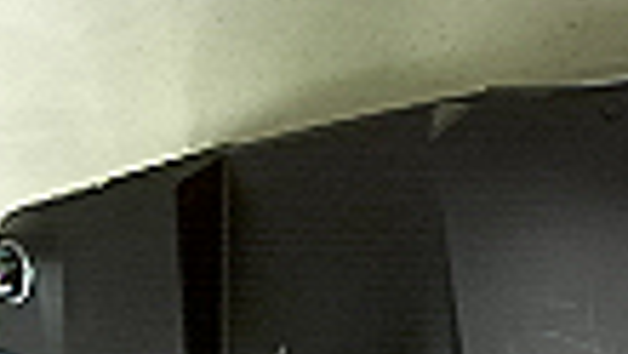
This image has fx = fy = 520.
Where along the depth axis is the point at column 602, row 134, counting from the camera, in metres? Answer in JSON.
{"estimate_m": 0.240}
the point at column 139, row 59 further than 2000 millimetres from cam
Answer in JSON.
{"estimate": false}
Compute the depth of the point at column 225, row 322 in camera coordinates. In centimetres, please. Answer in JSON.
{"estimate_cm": 39.5}
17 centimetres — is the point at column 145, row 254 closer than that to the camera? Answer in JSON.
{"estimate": false}
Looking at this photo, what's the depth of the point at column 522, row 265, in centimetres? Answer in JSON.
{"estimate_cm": 25.9}
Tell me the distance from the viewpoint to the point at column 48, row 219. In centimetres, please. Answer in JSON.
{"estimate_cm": 45.0}
